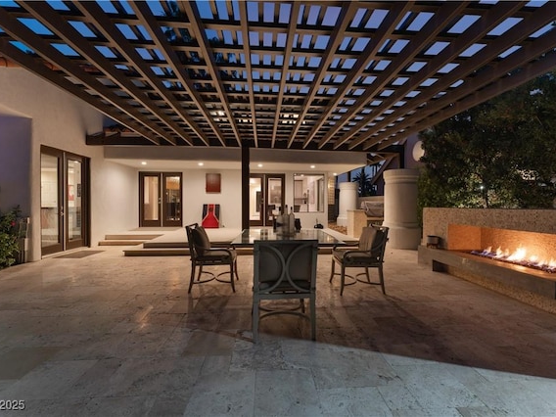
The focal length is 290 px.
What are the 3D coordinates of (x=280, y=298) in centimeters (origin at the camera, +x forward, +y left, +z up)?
(257, -2, -79)

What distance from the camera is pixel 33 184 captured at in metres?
5.86

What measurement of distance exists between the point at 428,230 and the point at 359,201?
30.9ft

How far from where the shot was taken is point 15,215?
222 inches

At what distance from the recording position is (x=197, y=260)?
12.8 ft

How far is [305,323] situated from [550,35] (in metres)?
3.55

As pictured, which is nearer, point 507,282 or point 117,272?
point 507,282

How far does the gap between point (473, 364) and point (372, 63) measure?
3277 millimetres

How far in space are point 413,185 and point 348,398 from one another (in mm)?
6899

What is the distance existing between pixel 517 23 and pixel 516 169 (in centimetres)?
232

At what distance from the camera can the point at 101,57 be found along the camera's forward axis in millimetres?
3281

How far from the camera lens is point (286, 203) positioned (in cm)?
1046

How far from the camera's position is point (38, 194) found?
6.00m

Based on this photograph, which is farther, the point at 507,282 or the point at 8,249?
the point at 8,249

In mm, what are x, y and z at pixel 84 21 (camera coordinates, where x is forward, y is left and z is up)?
(2659, 1732, 1682)

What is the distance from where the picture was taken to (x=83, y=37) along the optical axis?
118 inches

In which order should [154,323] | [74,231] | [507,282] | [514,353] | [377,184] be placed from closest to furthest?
1. [514,353]
2. [154,323]
3. [507,282]
4. [74,231]
5. [377,184]

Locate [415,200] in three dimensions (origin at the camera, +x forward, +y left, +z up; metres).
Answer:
(7.65, -3.63, 0.22)

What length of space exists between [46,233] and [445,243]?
8.09 meters

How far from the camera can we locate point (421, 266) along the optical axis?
18.1ft

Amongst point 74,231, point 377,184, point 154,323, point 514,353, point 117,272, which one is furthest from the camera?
point 377,184

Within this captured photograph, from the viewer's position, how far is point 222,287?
419cm

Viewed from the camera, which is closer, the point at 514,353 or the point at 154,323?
the point at 514,353
